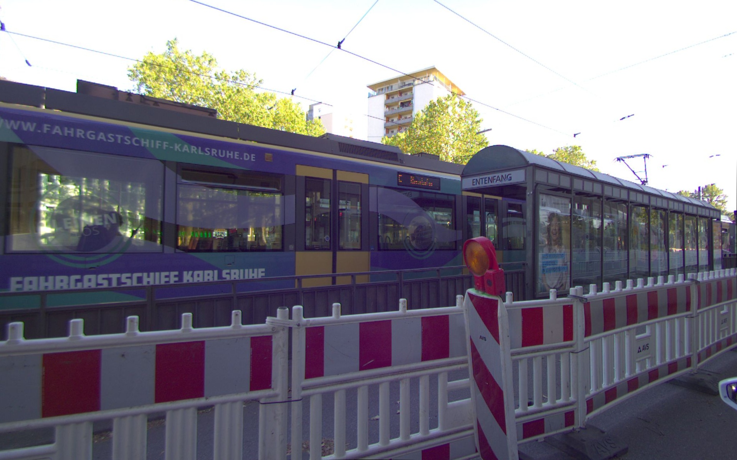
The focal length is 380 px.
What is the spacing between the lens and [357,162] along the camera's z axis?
728cm

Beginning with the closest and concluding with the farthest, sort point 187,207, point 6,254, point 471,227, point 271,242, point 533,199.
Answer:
point 6,254 → point 187,207 → point 271,242 → point 533,199 → point 471,227

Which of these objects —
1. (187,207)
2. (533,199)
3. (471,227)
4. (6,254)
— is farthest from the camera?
(471,227)

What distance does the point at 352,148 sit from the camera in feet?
24.5

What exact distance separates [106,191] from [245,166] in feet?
6.15

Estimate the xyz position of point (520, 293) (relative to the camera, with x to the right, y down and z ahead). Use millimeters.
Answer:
(2574, 1008, 6536)

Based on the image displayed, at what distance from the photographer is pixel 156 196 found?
527cm

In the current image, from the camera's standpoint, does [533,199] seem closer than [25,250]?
No

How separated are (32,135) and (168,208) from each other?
1.66 m

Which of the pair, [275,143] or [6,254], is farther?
[275,143]

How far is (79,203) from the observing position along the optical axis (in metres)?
4.86

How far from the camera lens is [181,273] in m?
5.44

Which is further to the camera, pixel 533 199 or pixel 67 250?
pixel 533 199

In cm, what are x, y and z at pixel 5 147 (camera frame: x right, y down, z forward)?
(-426, -96, 439)

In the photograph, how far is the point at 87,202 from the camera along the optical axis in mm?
4817

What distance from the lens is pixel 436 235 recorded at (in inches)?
332

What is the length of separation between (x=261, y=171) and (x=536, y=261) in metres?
5.02

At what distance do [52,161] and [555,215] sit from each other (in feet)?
25.7

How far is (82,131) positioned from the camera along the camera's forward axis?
4801 millimetres

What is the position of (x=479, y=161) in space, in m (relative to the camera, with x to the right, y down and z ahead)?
(2.15, -1.38, 7.55)

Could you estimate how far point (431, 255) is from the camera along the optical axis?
27.4 feet

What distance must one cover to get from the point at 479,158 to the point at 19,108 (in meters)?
7.02

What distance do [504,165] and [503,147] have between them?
1.11 ft
